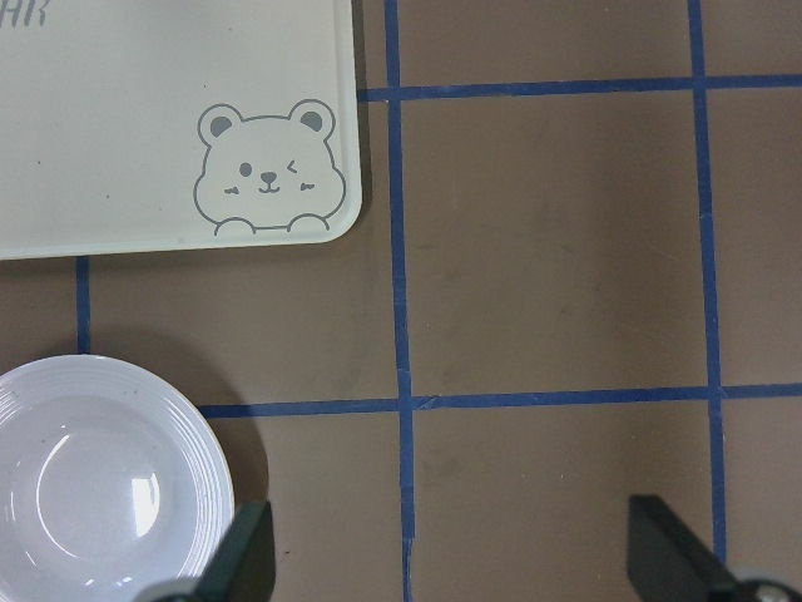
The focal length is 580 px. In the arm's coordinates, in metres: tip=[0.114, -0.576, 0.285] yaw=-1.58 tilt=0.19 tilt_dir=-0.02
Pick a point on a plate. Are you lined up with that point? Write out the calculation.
Plate: at (118, 494)
Where the gripper would land: (421, 406)
Offset right in the image ≈ -0.232 m
Offset up in the image ≈ -0.061 m
Image right, in the arm's axes = (cos(yaw), sin(yaw)) = (cos(-1.58), sin(-1.58)) = (-0.009, -1.000)
Image up, in the arm's axes = (-sin(yaw), cos(yaw)) = (1.000, -0.009)
Move = offset right × image right + offset up × image up = -0.232 × (-0.009, -1.000) + (-0.061) × (1.000, -0.009) = (-0.059, 0.233) m
Target = tip + move = (0.114, -0.576) + (-0.059, 0.233) = (0.055, -0.343) m
Distance to move = √((-0.059)² + 0.233²) = 0.240 m
Lined up (within 0.02 m)? 0.240 ≥ 0.02, so no
